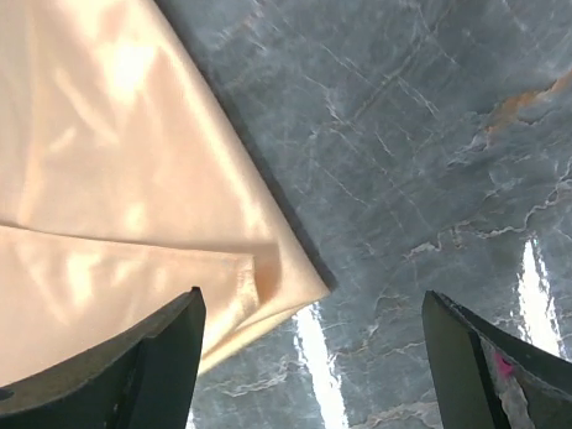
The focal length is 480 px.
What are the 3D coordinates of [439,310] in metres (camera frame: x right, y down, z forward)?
(0.042, 0.026, 0.128)

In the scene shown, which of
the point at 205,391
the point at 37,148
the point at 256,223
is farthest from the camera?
the point at 37,148

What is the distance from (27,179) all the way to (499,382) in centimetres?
26.6

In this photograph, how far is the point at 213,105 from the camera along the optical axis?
22.9 cm

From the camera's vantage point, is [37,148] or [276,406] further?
[37,148]

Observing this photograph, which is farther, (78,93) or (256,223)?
(78,93)

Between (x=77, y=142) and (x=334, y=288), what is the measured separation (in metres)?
0.154

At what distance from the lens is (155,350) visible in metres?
0.105

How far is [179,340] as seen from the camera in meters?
0.123

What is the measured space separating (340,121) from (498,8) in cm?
7.6

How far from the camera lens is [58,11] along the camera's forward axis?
0.842ft

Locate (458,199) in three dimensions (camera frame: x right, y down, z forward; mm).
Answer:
(72, -6, 196)

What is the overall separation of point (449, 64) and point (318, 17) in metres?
0.060

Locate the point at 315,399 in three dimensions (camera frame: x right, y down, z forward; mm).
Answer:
(14, 88, 226)

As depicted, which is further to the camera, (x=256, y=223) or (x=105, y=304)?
(x=105, y=304)

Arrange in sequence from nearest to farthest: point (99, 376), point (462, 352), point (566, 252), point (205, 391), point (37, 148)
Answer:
point (99, 376) < point (462, 352) < point (566, 252) < point (205, 391) < point (37, 148)

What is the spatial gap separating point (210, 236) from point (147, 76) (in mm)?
83

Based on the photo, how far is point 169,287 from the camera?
0.244 meters

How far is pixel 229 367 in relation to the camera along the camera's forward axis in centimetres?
24.1

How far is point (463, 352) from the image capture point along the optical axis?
0.105m

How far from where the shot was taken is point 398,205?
20.5 centimetres

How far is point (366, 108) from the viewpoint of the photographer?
0.679 ft

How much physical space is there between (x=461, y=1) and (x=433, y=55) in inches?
0.88
